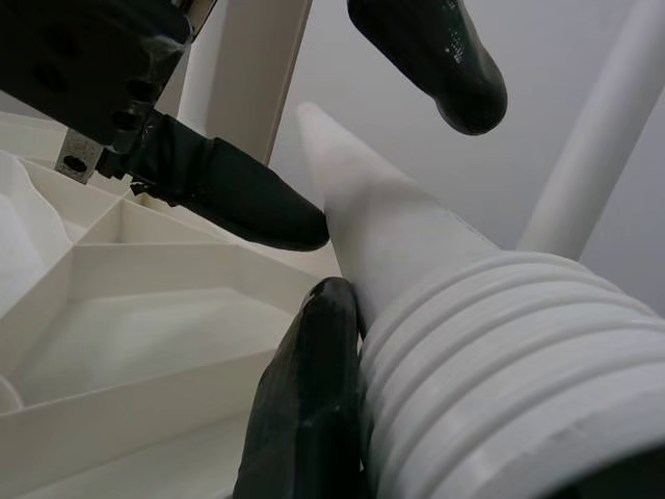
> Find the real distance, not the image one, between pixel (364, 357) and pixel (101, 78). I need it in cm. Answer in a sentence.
A straight line from pixel (364, 357) to pixel (101, 78) would be 6.6 cm long.
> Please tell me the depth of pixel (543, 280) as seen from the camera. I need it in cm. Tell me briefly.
From the lens, pixel (543, 280) is about 6.3 cm away.
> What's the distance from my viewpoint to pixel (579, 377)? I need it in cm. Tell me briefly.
The image puts pixel (579, 377) at a depth of 5.6 cm.
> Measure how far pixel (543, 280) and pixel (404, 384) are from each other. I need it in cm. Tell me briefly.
The estimated distance from pixel (404, 384) to pixel (543, 280) is 2.6 cm.
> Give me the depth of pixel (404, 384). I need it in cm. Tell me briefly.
The scene depth at pixel (404, 384) is 6.2 cm.
